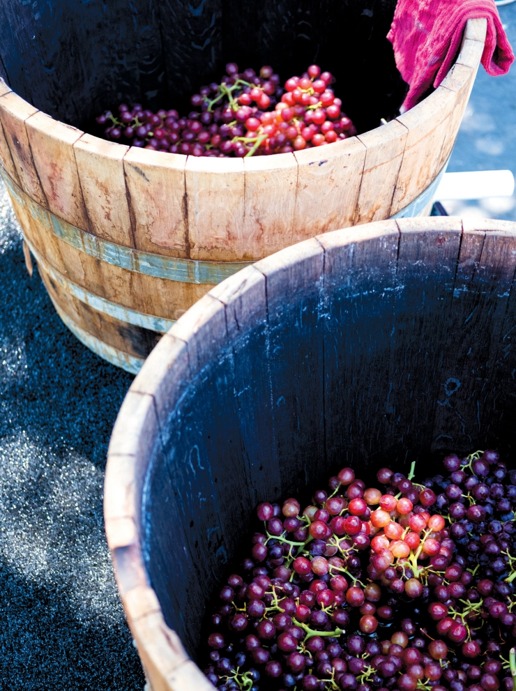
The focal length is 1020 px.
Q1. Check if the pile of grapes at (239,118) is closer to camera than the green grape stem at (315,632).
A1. no

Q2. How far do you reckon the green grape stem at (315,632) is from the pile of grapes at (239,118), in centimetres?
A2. Somewhere around 82.9 cm.

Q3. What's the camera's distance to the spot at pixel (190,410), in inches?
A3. 41.5 in from the camera.

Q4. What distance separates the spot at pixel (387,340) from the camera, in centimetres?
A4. The spot at pixel (387,340) sits about 119.2 cm away.

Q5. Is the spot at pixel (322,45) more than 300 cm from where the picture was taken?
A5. no

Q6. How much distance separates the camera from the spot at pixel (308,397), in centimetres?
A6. Its depth is about 119.7 cm.

